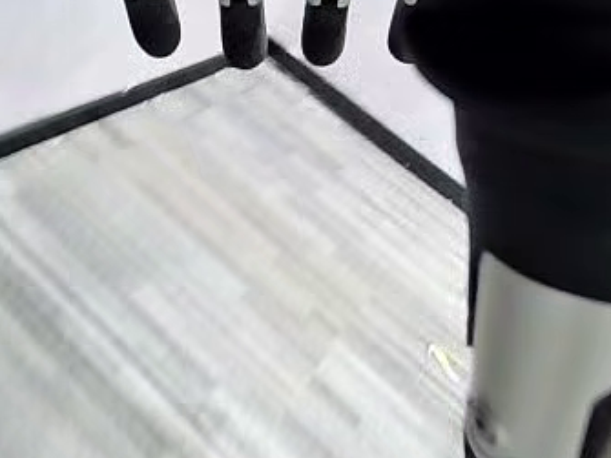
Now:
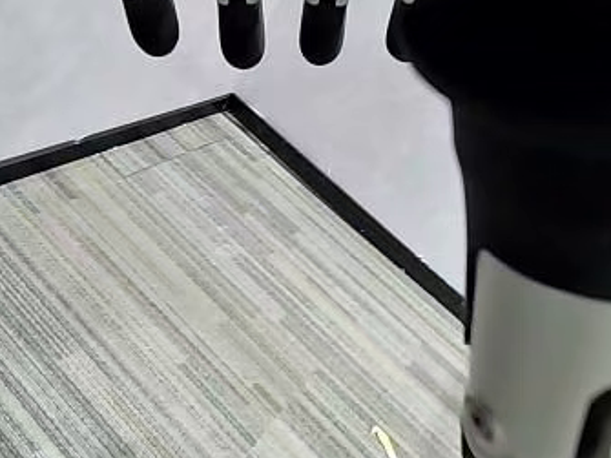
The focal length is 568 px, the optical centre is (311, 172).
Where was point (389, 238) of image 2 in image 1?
[433, 171]
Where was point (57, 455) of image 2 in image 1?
[139, 377]
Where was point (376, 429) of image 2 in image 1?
[433, 349]
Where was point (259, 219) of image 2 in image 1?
[304, 159]
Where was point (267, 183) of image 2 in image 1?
[309, 124]
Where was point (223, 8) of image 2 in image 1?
on the gripper
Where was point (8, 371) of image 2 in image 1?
[87, 305]
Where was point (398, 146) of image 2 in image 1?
hidden
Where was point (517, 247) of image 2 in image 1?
on the gripper
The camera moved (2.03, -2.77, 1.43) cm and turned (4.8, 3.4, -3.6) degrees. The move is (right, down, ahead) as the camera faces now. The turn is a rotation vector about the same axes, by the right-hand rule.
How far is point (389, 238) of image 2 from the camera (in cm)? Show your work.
Match in image 1: (433, 171)
Lens distortion: small
Without the rotation = (433, 171) rotated by (-4.8, -3.4, 3.6) degrees = (397, 225)
Disparity in y = 225 − 238 = -13 px
Pixels from centre = 225 − 172 = 53 px
Depth = (focal length × move down − pixels from centre × move ahead) / disparity = (568 × (-2.77) − 53 × 1.43) / (-13) = (-1573.36 − 75.79) / (-13) = -1649.15 / (-13) = 126.9 cm
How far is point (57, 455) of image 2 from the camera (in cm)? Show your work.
Match in image 1: (139, 377)
Lens distortion: small
Without the rotation = (139, 377) rotated by (-4.8, -3.4, 3.6) degrees = (80, 425)
Disparity in y = 425 − 455 = -30 px
Pixels from centre = 425 − 172 = 253 px
Depth = (focal length × move down − pixels from centre × move ahead) / disparity = (568 × (-2.77) − 253 × 1.43) / (-30) = (-1573.36 − 361.79) / (-30) = -1935.15 / (-30) = 64.5 cm
